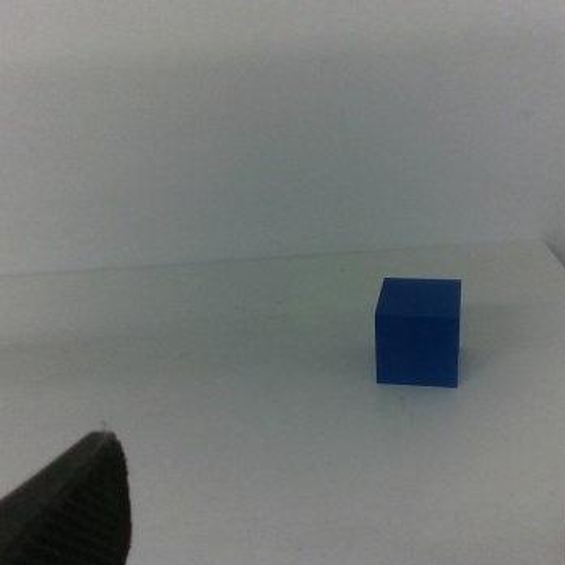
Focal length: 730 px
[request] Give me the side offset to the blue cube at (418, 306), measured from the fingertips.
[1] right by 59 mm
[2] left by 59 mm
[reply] 1
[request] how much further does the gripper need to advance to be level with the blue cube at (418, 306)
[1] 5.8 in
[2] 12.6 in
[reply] 2
